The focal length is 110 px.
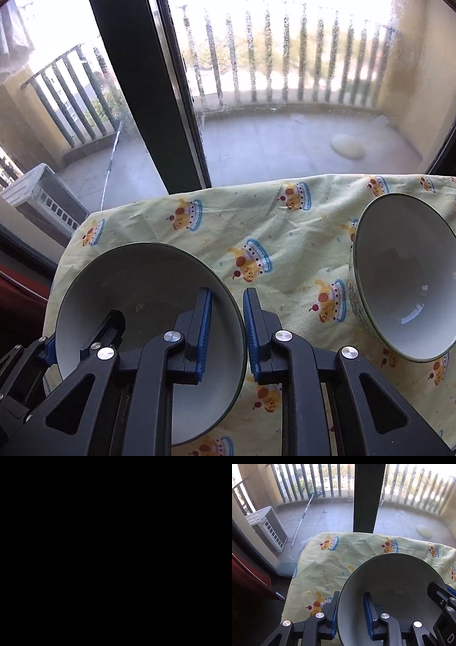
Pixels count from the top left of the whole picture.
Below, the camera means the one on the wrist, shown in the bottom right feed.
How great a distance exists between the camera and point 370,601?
3.62 inches

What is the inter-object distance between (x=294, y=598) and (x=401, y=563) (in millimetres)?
145

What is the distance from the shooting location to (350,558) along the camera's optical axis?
186 millimetres

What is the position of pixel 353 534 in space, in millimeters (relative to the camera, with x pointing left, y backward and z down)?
(-19, -218, -42)

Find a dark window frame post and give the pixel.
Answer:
(368, 486)

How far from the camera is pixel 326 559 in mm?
180

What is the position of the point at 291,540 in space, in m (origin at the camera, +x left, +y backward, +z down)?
(0.647, -1.239, -0.194)

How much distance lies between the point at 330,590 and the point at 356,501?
252mm

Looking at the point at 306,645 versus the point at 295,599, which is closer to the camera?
the point at 306,645

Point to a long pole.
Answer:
(301, 519)

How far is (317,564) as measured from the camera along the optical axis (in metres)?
0.172

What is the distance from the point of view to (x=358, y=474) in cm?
21.9

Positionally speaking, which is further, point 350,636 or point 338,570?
point 338,570

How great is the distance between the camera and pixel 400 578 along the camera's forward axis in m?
0.116

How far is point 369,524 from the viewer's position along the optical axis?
0.353 metres

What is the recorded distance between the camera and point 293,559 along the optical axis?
1.094 m

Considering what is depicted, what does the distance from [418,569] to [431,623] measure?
7.1 centimetres

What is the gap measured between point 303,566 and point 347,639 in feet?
0.429

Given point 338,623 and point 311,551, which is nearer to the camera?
point 338,623
